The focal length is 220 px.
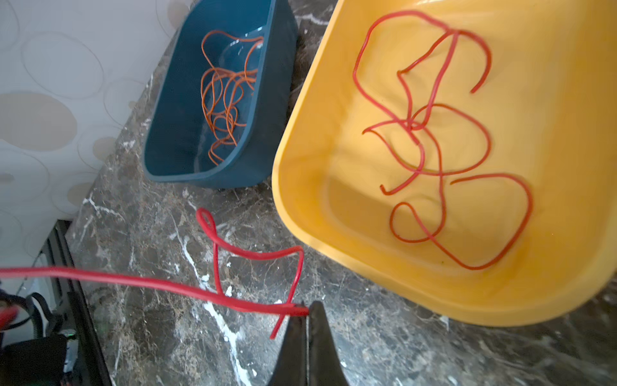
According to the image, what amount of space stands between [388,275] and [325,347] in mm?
51

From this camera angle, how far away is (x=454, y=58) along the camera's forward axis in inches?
7.01

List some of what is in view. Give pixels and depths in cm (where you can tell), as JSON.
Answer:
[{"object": "bench", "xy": [133, 234], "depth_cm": 33.2}, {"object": "loose red cable", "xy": [257, 256]}]

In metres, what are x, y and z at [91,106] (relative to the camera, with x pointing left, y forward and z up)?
(0.457, 0.453, 0.166)

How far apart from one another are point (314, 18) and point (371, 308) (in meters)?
0.31

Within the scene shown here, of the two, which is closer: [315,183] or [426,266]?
[426,266]

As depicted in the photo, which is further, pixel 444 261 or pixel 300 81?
pixel 300 81

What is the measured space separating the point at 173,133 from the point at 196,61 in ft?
0.35

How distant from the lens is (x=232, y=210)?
0.25 meters

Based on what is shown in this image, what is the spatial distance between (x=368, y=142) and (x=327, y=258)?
103 millimetres

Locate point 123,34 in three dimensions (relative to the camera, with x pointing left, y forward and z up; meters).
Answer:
(0.385, 0.449, 0.306)

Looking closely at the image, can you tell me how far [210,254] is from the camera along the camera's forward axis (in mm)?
249

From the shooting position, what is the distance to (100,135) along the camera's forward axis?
0.48 meters

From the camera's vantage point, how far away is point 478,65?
169 millimetres

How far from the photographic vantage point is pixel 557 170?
0.386 feet

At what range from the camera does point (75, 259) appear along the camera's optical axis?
1.311 feet

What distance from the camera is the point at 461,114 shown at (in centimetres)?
16.5

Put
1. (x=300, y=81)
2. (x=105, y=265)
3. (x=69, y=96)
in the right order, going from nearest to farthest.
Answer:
(x=300, y=81)
(x=105, y=265)
(x=69, y=96)
